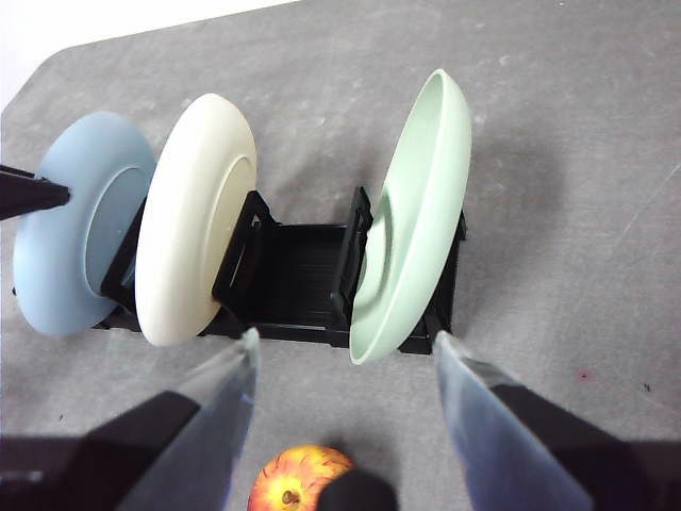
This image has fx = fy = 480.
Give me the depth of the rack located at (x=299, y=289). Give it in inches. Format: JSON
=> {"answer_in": 17}
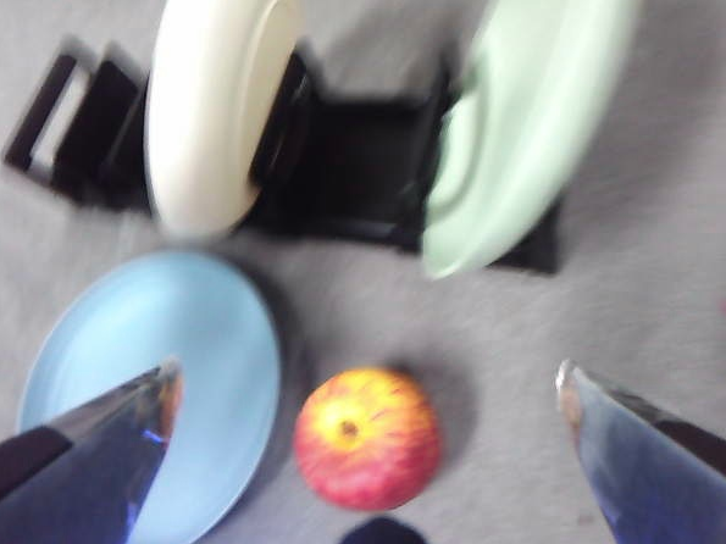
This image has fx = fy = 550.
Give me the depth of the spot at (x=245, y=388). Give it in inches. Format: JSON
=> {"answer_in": 14}
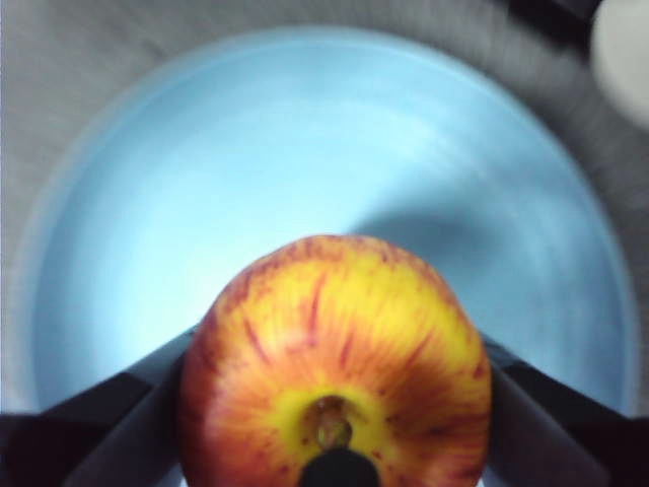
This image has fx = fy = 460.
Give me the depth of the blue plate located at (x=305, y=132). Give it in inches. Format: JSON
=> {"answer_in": 7}
